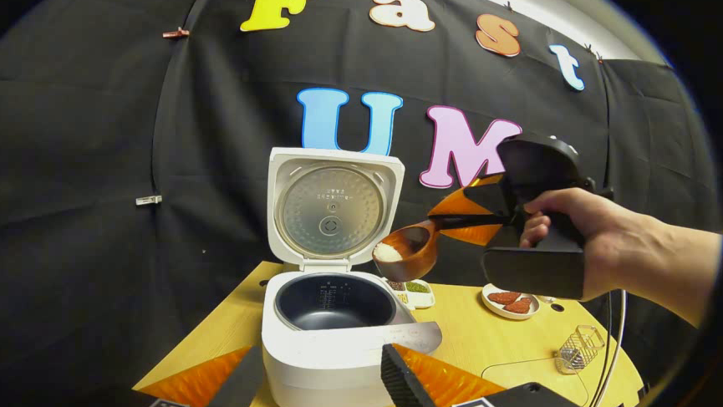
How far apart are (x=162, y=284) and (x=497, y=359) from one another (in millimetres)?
1076

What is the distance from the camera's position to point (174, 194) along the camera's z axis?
2.451 feet

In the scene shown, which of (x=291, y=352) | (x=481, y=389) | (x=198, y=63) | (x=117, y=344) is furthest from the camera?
(x=198, y=63)

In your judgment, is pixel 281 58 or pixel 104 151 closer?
pixel 104 151

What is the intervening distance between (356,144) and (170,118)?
64.2 cm

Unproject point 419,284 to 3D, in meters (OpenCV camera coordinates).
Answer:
(0.186, 0.279, 0.782)

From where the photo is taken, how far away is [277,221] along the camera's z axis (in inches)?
17.96

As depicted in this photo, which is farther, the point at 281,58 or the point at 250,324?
the point at 281,58

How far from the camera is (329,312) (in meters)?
0.512

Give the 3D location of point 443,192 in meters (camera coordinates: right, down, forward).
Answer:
(0.274, -0.045, 0.861)

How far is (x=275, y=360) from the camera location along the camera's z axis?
222 mm

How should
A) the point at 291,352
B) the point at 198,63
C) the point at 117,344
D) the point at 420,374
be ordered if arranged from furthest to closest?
1. the point at 198,63
2. the point at 117,344
3. the point at 291,352
4. the point at 420,374

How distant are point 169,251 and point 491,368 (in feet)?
3.419

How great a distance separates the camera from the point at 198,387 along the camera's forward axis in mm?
72

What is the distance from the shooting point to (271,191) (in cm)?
42.7

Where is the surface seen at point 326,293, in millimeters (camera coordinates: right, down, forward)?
(-67, 206, 507)

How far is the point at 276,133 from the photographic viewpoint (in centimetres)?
80.0

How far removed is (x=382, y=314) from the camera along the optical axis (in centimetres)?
42.9

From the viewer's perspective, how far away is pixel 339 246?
517mm

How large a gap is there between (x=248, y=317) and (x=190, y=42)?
3.471ft

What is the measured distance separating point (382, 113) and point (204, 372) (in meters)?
0.849

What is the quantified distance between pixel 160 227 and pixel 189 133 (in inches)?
15.34

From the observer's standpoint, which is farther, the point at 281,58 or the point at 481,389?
the point at 281,58
